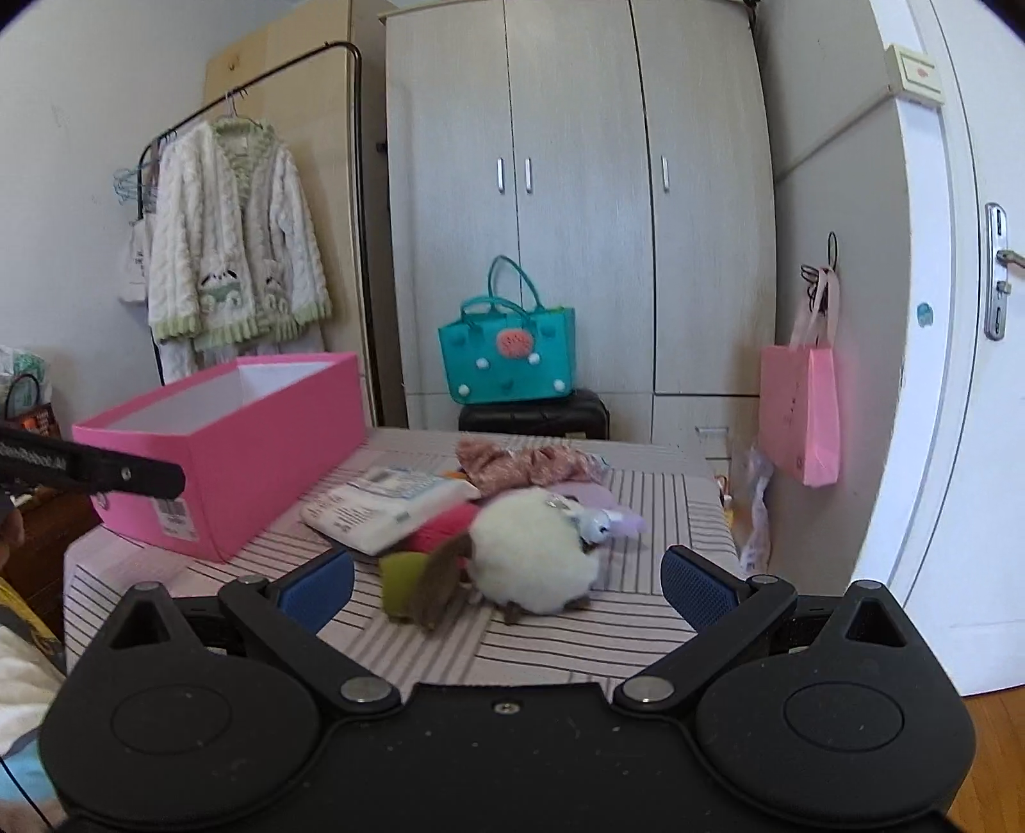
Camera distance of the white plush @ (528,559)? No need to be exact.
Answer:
About 26 centimetres.
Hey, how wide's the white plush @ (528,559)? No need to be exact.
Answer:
About 7 centimetres.
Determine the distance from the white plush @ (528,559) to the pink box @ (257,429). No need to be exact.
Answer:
About 26 centimetres.
